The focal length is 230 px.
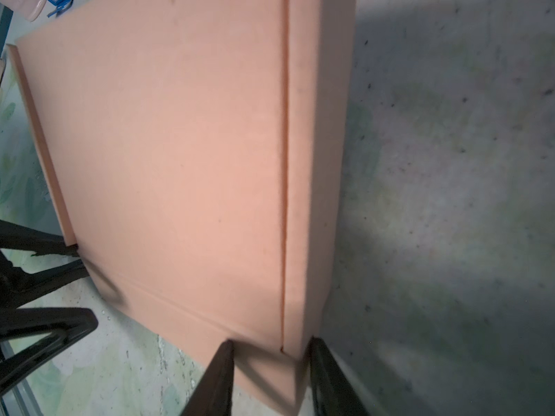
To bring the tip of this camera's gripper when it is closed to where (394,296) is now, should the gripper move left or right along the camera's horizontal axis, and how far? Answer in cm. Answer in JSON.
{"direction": "right", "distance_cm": 5.3}

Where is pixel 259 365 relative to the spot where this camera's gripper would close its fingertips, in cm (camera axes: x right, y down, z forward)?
(-0.2, 0.1, -0.7)

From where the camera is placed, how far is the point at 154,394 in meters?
0.145

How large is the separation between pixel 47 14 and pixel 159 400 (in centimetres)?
44.1

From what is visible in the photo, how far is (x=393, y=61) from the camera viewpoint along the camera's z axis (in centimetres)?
11.3

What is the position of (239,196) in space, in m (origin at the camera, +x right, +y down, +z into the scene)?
(-0.011, -0.003, 0.066)

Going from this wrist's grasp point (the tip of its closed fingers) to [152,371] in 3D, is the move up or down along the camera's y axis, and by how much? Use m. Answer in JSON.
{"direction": "down", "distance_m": 0.047}

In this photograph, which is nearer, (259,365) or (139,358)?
(259,365)

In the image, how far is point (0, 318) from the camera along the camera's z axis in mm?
99

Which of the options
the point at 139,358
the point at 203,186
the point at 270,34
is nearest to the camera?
the point at 270,34

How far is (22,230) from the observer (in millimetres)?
141

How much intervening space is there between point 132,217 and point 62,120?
60mm

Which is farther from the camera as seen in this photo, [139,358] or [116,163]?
[139,358]

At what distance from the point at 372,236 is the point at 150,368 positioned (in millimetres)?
161

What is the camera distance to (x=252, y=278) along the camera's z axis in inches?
2.93

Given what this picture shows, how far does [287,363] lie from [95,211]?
4.61 inches

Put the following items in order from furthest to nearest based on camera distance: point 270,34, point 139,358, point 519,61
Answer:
point 139,358
point 519,61
point 270,34

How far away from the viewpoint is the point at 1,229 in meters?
0.135

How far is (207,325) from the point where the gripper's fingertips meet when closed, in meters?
0.026

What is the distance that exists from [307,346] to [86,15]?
0.135 m

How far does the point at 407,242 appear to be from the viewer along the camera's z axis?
9.9 centimetres

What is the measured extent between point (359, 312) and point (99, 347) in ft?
0.655

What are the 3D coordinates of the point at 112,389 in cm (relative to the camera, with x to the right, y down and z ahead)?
(-12.1, 12.4, 16.3)

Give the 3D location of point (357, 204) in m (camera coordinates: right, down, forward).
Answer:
(0.036, -0.001, 0.110)

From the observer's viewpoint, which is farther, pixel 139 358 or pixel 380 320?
pixel 139 358

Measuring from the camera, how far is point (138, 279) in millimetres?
116

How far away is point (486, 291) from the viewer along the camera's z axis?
0.086 meters
